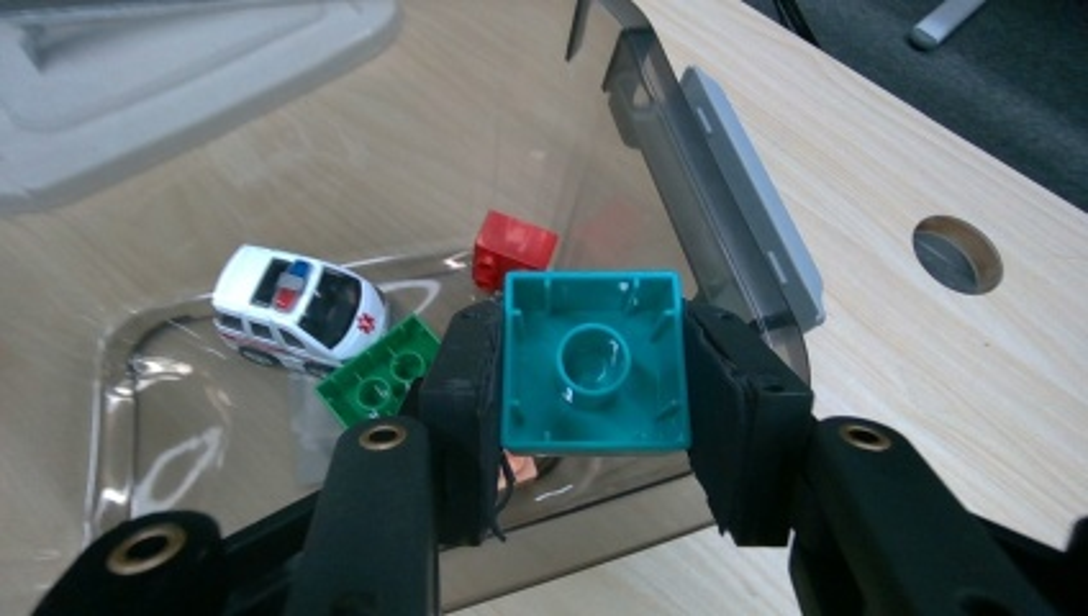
3D dist the red brick at 514,247 to the green brick at 381,370	73 mm
the toy car at 301,306 measured width	43 mm
the teal brick at 591,363/the red brick at 514,247 farther from lens	the red brick
